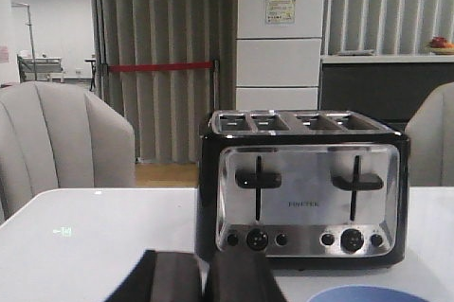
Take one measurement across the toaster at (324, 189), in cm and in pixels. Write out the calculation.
True size ≈ 25.3 cm
Endpoints: (198, 186), (408, 191)
Apparent size = sqrt((408 - 198)^2 + (191 - 186)^2) = 210 px
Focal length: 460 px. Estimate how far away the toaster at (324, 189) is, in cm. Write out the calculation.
Depth = focal length * true size / apparent size = 460 * 25.3 / 210 = 55.4 cm
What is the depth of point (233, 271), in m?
0.104
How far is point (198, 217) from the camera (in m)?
0.587
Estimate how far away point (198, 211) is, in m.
0.585
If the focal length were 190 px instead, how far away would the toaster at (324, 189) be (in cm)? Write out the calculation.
Depth = focal length * true size / apparent size = 190 * 25.3 / 210 = 22.9 cm
